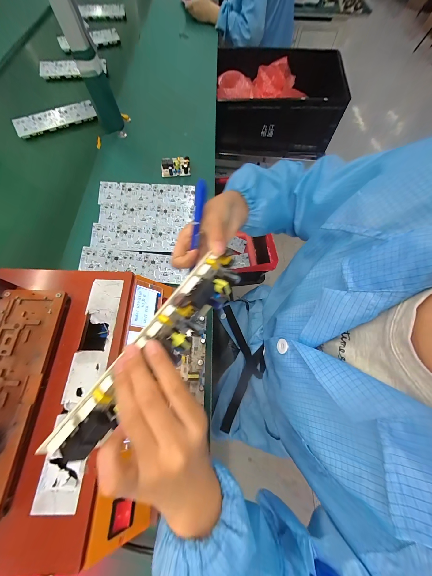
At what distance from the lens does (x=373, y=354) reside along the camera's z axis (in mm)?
177

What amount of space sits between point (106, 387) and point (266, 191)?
328 mm

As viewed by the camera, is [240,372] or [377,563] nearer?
[377,563]

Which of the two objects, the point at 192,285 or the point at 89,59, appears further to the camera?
the point at 89,59

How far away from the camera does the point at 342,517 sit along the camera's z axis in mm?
173

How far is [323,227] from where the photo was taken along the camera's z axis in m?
0.266

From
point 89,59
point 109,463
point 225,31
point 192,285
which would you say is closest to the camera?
point 109,463

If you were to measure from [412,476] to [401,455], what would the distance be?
1.2cm

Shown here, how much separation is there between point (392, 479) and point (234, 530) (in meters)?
0.134

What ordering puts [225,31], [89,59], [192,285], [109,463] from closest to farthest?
[109,463] → [192,285] → [89,59] → [225,31]

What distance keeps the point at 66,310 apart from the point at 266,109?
39.43 inches

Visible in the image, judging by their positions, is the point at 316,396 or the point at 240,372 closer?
the point at 316,396

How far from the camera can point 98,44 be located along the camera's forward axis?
0.780m

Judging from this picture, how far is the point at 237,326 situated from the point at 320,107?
94.5cm

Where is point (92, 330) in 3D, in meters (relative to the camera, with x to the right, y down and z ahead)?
(-0.218, 0.075, 0.337)

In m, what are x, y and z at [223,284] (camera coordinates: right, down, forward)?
(0.009, -0.004, 0.226)

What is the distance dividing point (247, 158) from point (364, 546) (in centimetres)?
118.1

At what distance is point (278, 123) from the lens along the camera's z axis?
829mm

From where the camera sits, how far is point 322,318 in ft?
0.676

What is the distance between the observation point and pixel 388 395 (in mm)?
146

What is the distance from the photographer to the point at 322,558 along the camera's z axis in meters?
0.164

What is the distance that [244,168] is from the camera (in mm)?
306

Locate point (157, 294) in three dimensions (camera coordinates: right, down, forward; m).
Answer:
(-0.112, 0.013, 0.364)
